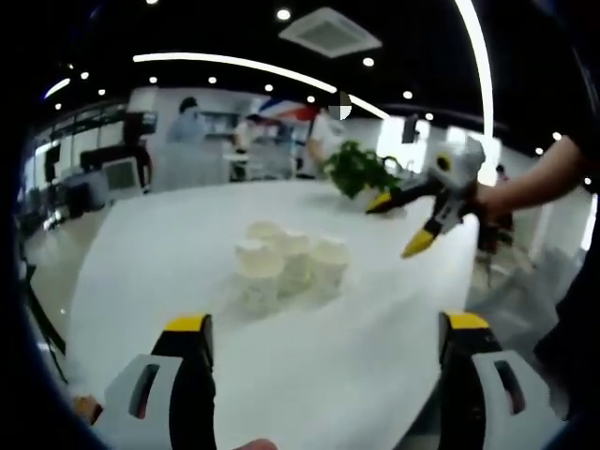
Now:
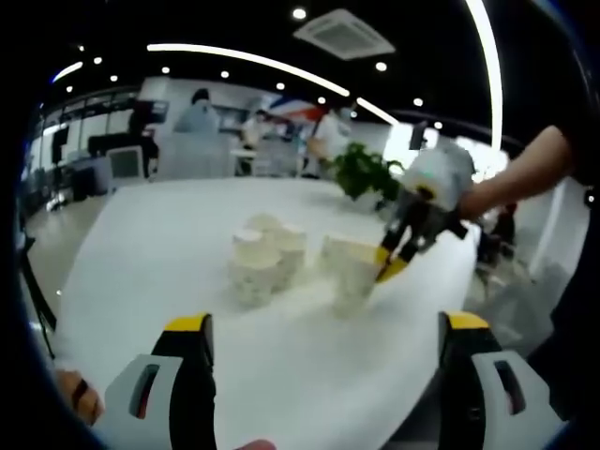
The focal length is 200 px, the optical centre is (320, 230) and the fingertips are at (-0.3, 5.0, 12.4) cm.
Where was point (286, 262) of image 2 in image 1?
[289, 267]
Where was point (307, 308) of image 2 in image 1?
[314, 312]
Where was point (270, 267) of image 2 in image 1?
[274, 274]
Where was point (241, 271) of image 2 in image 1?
[245, 280]
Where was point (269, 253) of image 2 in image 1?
[272, 260]
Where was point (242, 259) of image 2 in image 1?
[246, 269]
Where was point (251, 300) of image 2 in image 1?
[257, 309]
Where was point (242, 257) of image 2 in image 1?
[246, 267]
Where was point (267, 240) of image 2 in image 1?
[270, 247]
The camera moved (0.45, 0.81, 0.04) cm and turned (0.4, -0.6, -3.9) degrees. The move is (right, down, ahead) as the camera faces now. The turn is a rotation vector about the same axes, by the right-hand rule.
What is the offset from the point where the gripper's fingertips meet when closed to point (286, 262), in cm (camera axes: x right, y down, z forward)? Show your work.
In image 1: (289, 267)
Lens distortion: small
Corrected for the turn = (289, 267) rotated by (-0.4, 0.6, 3.9) degrees = (289, 266)
Parallax in y = 266 - 262 = 4 px, too small to triangulate
Depth ~ 31.3 cm
Right of the camera ~ -5.4 cm
Down from the camera ~ 5.2 cm
Offset = (right, down, depth) - fingertips = (-5.4, 5.2, 31.3) - (-0.3, 5.0, 12.4) = (-5.1, 0.2, 18.9) cm
Between the fingers? no
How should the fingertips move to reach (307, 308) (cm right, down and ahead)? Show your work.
In image 1: (314, 312)
Lens distortion: small
Corrected for the turn = (314, 312) rotated by (-0.4, 0.6, 3.9) degrees = (310, 313)
Parallax in y = 313 - 308 = 5 px, too small to triangulate
Depth ~ 30.8 cm
Right of the camera ~ -2.0 cm
Down from the camera ~ 12.8 cm
Offset = (right, down, depth) - fingertips = (-2.0, 12.8, 30.8) - (-0.3, 5.0, 12.4) = (-1.7, 7.8, 18.4) cm
Between the fingers? no
